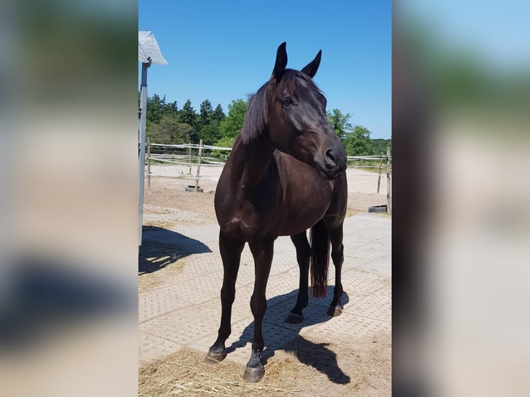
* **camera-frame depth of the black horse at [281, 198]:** 321.6 cm
